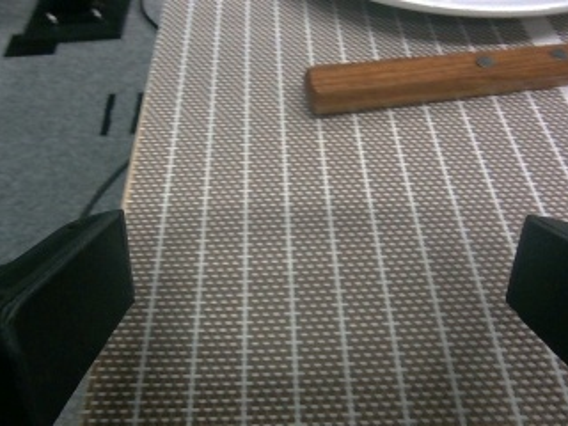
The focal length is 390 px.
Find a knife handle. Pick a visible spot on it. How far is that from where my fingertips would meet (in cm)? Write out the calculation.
Where the fingertips would meet: at (319, 235), depth ≈ 11.2 cm
Knife handle: at (441, 75), depth ≈ 12.7 cm
Forward = object depth - fingertip depth = 12.7 - 11.2 = 1.5 cm
Right of the fingertips ≈ 4.2 cm
Down from the fingertips ≈ -5.2 cm
Total distance = √(forward² + right² + down²) = √(1.5² + 4.2² + (-5.2)²) = 6.9 cm
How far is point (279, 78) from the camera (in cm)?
14.6
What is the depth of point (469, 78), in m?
0.128
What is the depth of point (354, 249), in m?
0.110
